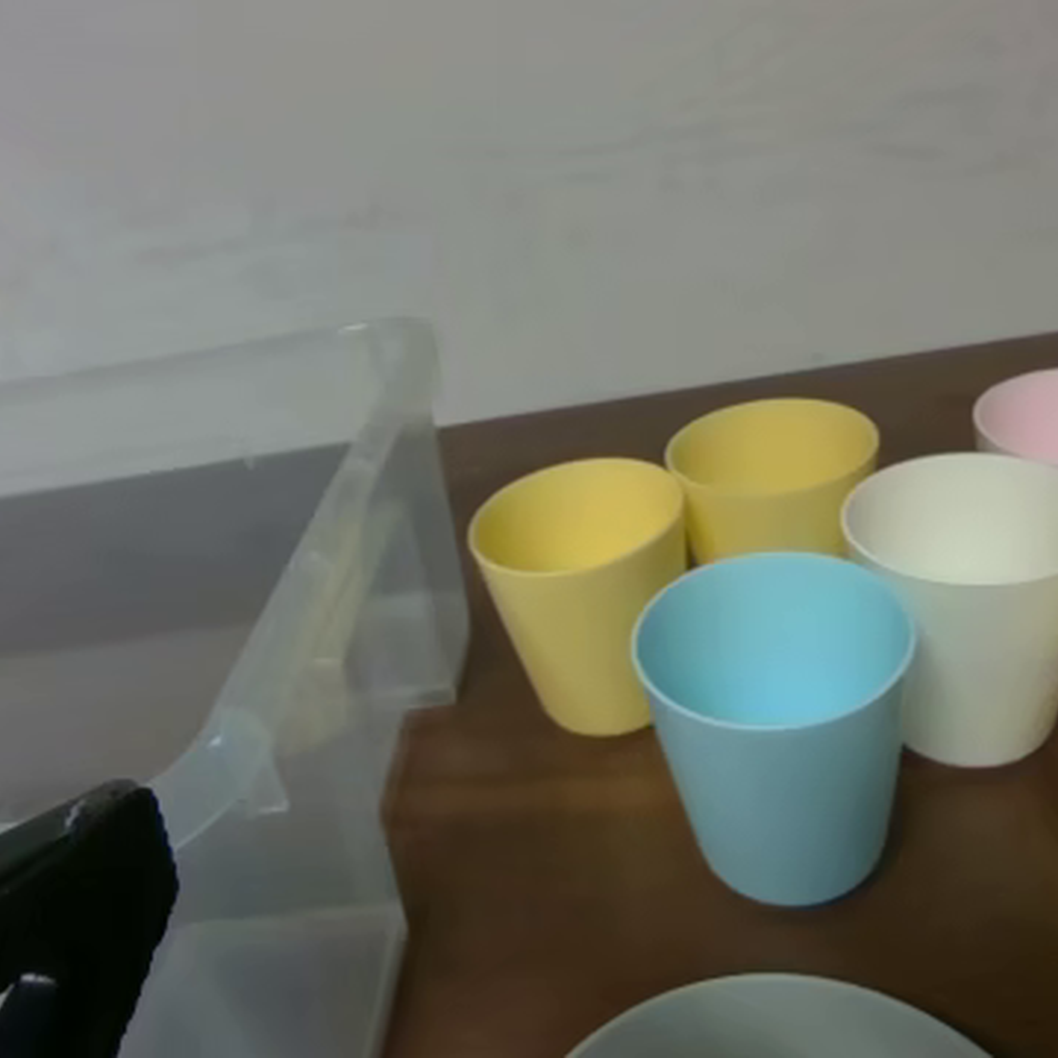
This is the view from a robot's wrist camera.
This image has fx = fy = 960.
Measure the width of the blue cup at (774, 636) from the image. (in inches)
2.4in
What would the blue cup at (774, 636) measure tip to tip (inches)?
3.9in
